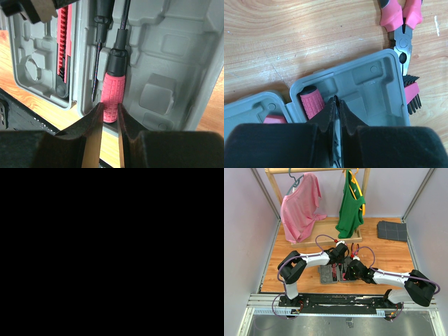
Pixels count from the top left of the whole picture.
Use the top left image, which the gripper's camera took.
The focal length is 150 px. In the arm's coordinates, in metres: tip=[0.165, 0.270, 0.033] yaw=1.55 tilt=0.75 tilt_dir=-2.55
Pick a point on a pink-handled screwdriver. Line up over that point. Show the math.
Pink-handled screwdriver: at (111, 96)
Spot straight below the gripper: (110, 106)
Offset right in the picture ~ 0.006 m
Offset up in the picture ~ 0.014 m
Picture right, in the arm's axes = (cos(yaw), sin(yaw)) = (cos(1.55), sin(1.55)) = (0.021, 1.000)
Picture up, in the arm's axes = (-sin(yaw), cos(yaw)) = (-1.000, 0.021)
Move = offset right * picture right + offset up * picture up = 0.006 * (0.021, 1.000) + 0.014 * (-1.000, 0.021) = (-0.014, 0.006) m
New position = tip + move = (0.165, 0.270) + (-0.014, 0.006) = (0.151, 0.276) m
Distance to move = sqrt((-0.014)**2 + 0.006**2) = 0.015 m
Lined up before the move (within 0.02 m)? 0.015 < 0.02, so yes
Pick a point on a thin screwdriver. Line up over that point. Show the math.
Thin screwdriver: at (96, 70)
Spot straight below the gripper: (110, 106)
Offset right in the picture ~ -0.014 m
Offset up in the picture ~ 0.037 m
Picture right, in the arm's axes = (cos(yaw), sin(yaw)) = (cos(1.55), sin(1.55)) = (0.021, 1.000)
Picture up, in the arm's axes = (-sin(yaw), cos(yaw)) = (-1.000, 0.021)
Move = offset right * picture right + offset up * picture up = -0.014 * (0.021, 1.000) + 0.037 * (-1.000, 0.021) = (-0.037, -0.013) m
New position = tip + move = (0.165, 0.270) + (-0.037, -0.013) = (0.128, 0.257) m
Distance to move = sqrt((-0.037)**2 + (-0.013)**2) = 0.039 m
Lined up before the move (within 0.02 m)? 0.039 >= 0.02, so no
